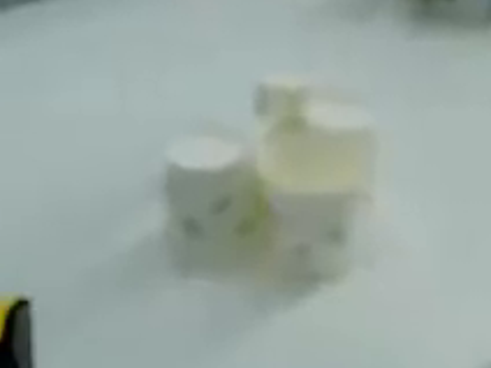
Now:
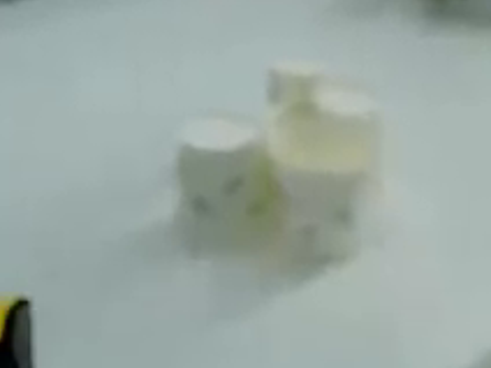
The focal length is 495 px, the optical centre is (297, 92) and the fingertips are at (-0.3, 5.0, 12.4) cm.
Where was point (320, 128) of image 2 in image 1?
[310, 144]
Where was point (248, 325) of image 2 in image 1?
[243, 344]
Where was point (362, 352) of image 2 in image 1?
out of view
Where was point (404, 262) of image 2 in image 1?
[397, 278]
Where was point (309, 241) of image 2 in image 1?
[301, 260]
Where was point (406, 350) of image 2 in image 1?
out of view
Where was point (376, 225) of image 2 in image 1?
[369, 243]
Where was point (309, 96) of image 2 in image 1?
[298, 109]
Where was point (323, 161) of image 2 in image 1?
[314, 181]
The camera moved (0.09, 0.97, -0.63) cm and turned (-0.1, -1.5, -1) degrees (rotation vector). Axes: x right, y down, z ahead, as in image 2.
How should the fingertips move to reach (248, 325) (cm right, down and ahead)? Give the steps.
In image 1: (243, 344)
Lens distortion: too large to triangulate
Estimated depth ≈ 27.6 cm
Right of the camera ≈ -2.9 cm
Down from the camera ≈ 14.1 cm
From the fingertips = (right, down, depth) − fingertips = (-2.9, 14.1, 27.6) − (-0.3, 5.0, 12.4) = (-2.6, 9.1, 15.2) cm
Would closing now pinch that exact spot? no
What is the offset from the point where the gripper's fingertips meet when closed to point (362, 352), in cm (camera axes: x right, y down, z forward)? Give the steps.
In image 1: out of view, so can't triangulate
Estimated depth ≈ 25.8 cm
Right of the camera ≈ 3.8 cm
Down from the camera ≈ 15.2 cm
From the fingertips = (right, down, depth) − fingertips = (3.8, 15.2, 25.8) − (-0.3, 5.0, 12.4) = (4.1, 10.2, 13.4) cm
Would closing now pinch that exact spot? no
